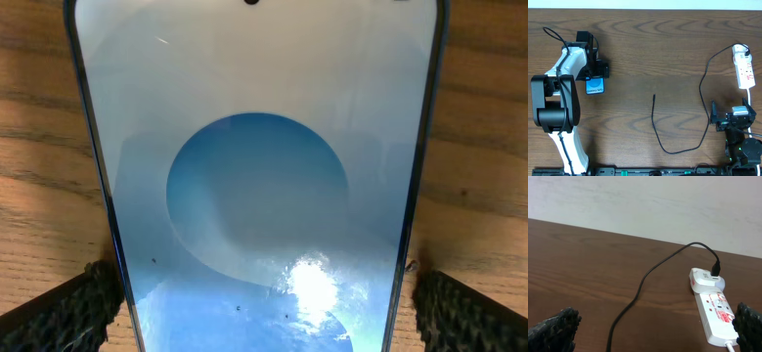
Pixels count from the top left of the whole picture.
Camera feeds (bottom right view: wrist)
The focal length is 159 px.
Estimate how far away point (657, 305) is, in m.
0.327
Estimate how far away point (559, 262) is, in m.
0.397
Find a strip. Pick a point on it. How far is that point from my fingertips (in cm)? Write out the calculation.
Where the fingertips would meet: at (651, 321), depth ≈ 9.5 cm
Strip: at (717, 318), depth ≈ 29.0 cm
Forward = object depth - fingertip depth = 29.0 - 9.5 = 19.5 cm
Right of the fingertips ≈ 12.0 cm
Down from the fingertips ≈ 6.7 cm
Straight-line distance = √(forward² + right² + down²) = √(19.5² + 12.0² + 6.7²) = 23.9 cm
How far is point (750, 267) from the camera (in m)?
0.545
